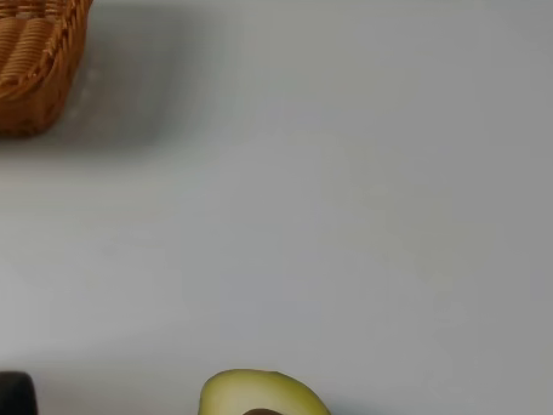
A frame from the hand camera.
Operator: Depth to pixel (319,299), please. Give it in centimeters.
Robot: 44.6 centimeters
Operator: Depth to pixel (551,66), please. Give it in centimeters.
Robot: 58.3 centimeters
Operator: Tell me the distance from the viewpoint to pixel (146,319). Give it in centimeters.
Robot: 44.1 centimeters
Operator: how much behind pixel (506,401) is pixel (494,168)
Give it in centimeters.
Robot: 11.1 centimeters
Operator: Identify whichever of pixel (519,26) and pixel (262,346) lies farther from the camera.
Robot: pixel (519,26)
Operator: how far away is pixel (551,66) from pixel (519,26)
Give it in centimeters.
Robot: 5.5 centimeters
